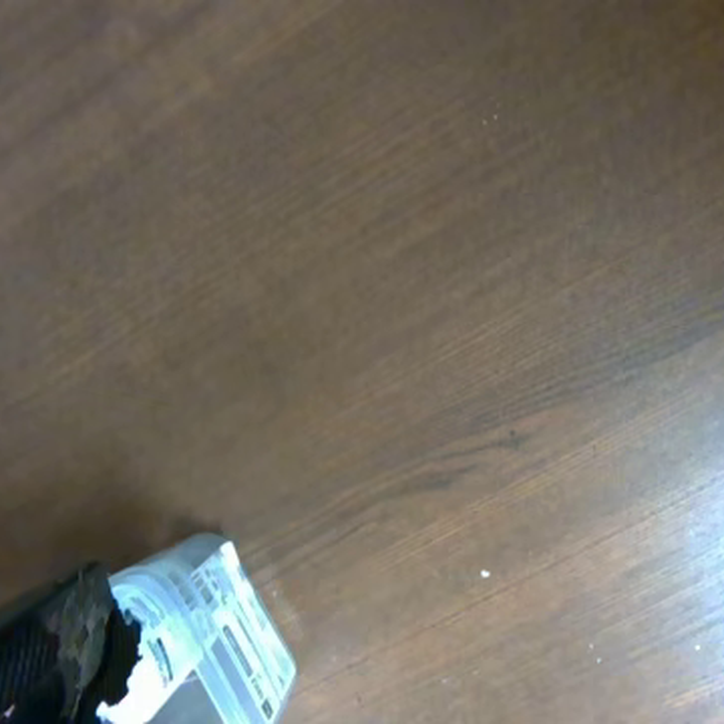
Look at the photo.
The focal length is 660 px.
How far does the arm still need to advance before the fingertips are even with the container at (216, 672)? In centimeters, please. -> Close to 15 centimeters.
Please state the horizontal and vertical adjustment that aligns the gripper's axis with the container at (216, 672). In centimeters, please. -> Shift 10 centimeters to the left and 20 centimeters down.
